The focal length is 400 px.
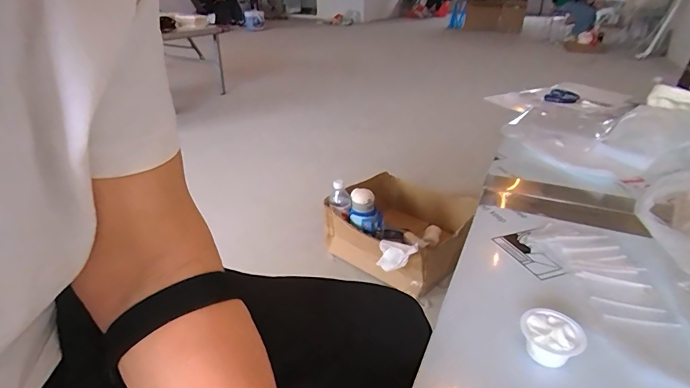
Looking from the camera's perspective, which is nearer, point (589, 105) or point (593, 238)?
point (593, 238)

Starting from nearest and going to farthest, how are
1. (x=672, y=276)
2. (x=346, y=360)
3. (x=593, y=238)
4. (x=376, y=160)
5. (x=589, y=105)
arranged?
(x=346, y=360)
(x=672, y=276)
(x=593, y=238)
(x=589, y=105)
(x=376, y=160)

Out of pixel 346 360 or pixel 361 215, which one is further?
pixel 361 215

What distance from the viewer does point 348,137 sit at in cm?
228.7

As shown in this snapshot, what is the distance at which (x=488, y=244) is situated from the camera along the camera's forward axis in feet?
1.794

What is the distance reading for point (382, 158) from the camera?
207.9 cm

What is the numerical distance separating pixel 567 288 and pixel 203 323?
1.310ft

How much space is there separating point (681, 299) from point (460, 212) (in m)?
0.894

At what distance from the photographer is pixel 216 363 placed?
0.752 feet

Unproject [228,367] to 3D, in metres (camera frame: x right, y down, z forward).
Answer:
(-0.066, 0.099, 0.229)

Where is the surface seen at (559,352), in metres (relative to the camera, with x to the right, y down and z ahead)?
(0.186, 0.138, 0.350)

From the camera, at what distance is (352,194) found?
1187 millimetres

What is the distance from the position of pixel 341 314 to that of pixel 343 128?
1950 mm

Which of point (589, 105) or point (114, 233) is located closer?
point (114, 233)

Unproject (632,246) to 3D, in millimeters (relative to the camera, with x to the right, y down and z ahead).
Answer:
(366, 67, 513)

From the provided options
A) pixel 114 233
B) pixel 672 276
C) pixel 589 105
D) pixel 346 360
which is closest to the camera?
pixel 114 233

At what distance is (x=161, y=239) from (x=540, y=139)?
0.841m

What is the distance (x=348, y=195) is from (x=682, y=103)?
2.701ft

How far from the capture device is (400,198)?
1.458m

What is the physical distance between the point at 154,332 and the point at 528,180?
658mm

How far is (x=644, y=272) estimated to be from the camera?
1.522ft

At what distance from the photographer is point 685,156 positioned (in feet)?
2.250

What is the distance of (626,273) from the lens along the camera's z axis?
46.5cm
